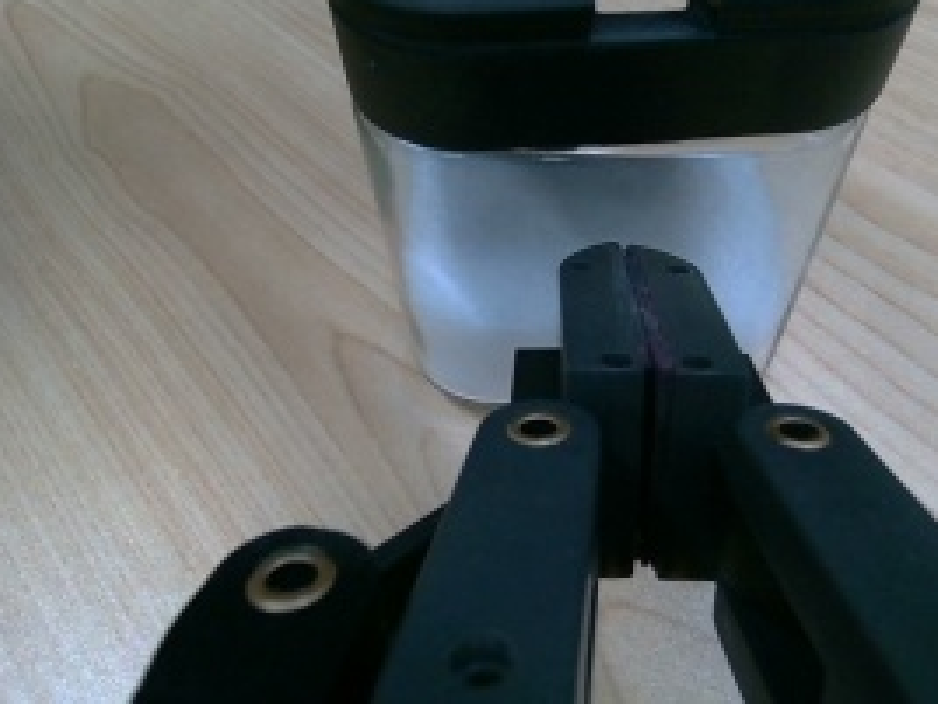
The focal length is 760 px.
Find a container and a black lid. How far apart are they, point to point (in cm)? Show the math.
Container: at (624, 29), depth ≈ 8.3 cm
Black lid: at (799, 47), depth ≈ 8.4 cm
Offset in the image plane ≈ 1.9 cm
Depth offset = 8.4 - 8.3 = 0.1 cm
Straight-line distance = √(offset in the image plane² + depth offset²) = √(1.9² + 0.1²) = 1.9 cm
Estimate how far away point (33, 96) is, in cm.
21.1
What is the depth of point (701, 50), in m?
0.083
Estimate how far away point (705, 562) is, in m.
0.081
